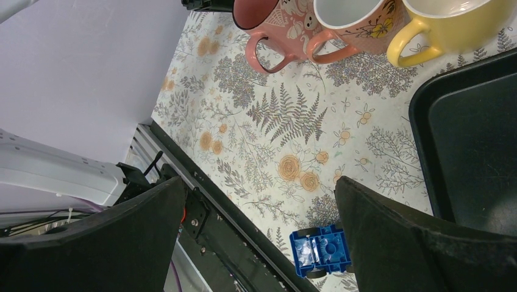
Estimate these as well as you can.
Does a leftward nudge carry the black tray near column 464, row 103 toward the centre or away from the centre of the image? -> Toward the centre
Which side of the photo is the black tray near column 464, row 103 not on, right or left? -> Left
